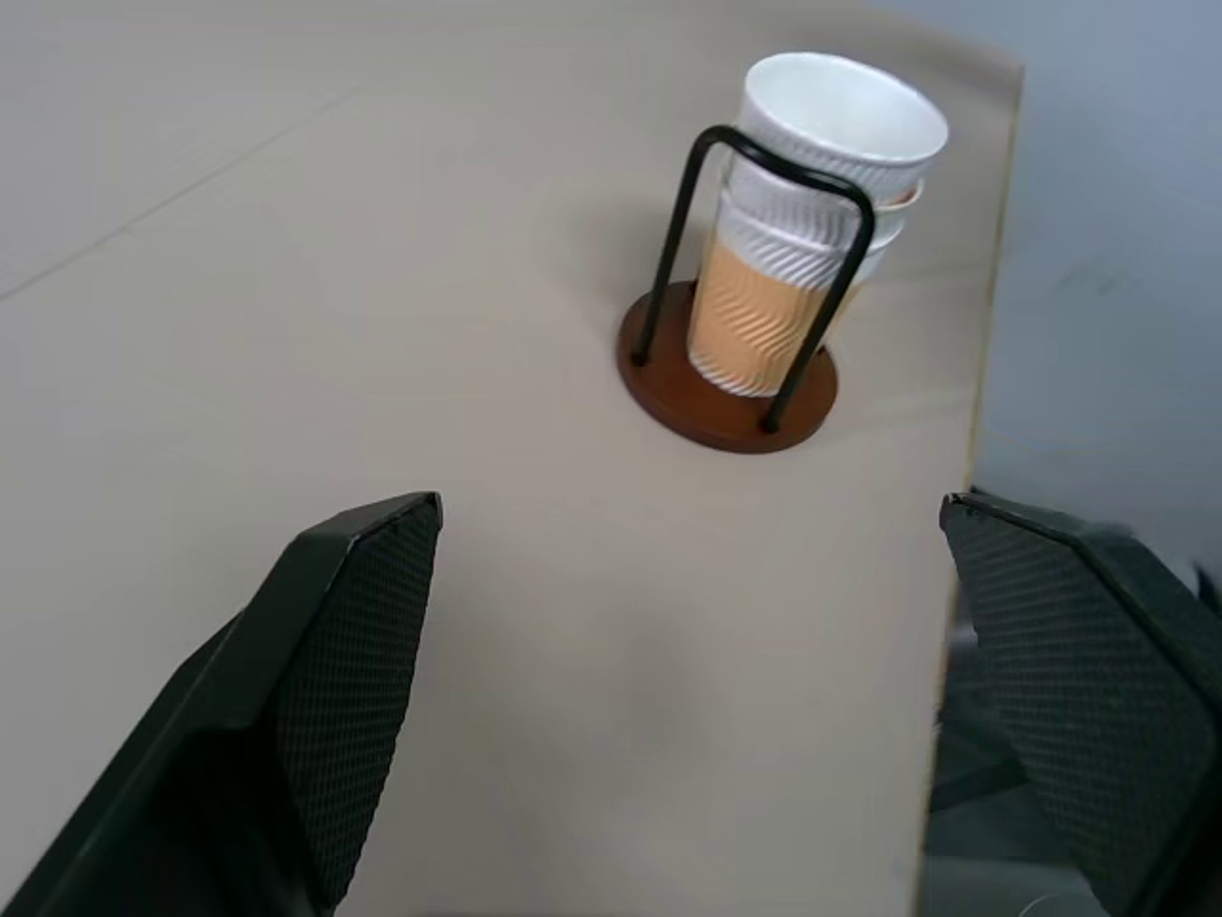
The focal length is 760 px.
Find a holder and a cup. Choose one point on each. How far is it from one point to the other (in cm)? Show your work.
Holder: at (684, 402), depth ≈ 32.8 cm
Cup: at (766, 277), depth ≈ 28.5 cm
Offset in the image plane ≈ 5.1 cm
Depth offset = 32.8 - 28.5 = 4.3 cm
Total distance = sqrt(offset in the image plane^2 + depth offset^2) = sqrt(5.1^2 + 4.3^2) = 6.7 cm
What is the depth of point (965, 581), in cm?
9.9
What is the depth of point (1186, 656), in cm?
6.3
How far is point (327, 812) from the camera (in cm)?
6.7
